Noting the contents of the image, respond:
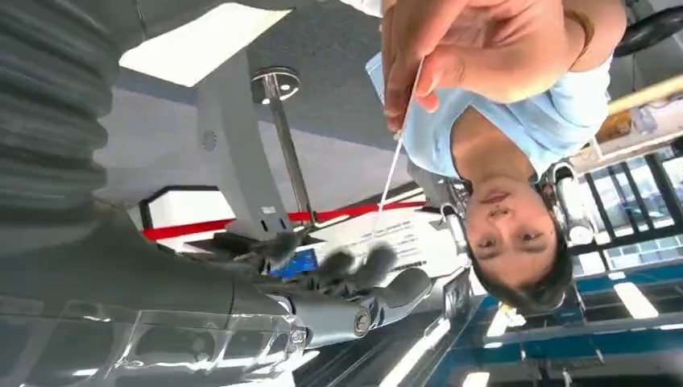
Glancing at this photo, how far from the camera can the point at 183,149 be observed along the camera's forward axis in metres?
2.632

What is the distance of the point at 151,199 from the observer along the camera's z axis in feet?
11.427

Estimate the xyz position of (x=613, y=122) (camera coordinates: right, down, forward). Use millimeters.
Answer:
(1694, -458, 2154)

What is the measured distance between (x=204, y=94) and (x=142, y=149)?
4.217 feet

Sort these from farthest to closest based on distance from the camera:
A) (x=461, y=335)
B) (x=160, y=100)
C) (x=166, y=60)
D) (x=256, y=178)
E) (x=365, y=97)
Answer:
(x=461, y=335), (x=365, y=97), (x=160, y=100), (x=256, y=178), (x=166, y=60)

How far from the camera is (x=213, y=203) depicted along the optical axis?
3.666 metres

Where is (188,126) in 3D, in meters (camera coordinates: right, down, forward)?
(-1.025, -0.470, 2.325)

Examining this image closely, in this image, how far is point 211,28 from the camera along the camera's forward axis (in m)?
0.502

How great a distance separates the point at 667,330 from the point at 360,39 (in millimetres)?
3907

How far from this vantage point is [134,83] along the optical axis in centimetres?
173.8

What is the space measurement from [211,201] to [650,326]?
4.518 metres

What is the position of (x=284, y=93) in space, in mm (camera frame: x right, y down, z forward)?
(-363, -650, 2211)

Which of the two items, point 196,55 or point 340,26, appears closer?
point 196,55

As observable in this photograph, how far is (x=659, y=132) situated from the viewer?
208.0cm

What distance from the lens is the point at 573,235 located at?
1.651 metres

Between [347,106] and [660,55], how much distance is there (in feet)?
6.215

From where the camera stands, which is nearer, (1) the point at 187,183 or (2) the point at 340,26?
(2) the point at 340,26

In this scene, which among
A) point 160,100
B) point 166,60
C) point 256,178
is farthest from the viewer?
point 160,100

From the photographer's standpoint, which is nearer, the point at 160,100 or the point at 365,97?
the point at 160,100

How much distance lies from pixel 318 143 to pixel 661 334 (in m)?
3.717

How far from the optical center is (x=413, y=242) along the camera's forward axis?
719.6cm

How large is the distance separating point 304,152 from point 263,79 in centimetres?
152.5

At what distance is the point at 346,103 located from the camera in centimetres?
268.2
